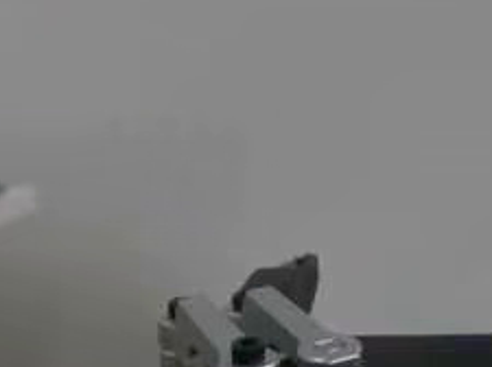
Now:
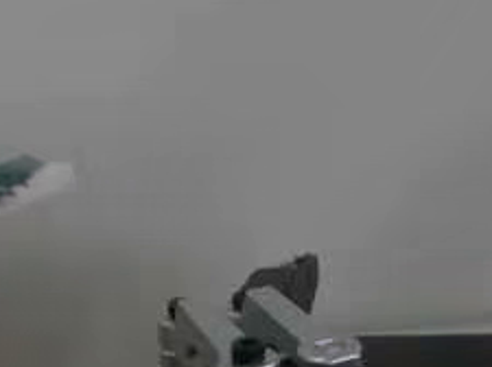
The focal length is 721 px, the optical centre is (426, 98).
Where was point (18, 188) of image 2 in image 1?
out of view
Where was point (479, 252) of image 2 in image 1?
[458, 280]
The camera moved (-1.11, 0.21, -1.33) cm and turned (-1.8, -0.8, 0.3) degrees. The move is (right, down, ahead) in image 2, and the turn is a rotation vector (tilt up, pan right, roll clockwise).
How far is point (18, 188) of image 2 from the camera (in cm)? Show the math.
In image 1: out of view, so can't triangulate
Estimated depth: about 52.4 cm
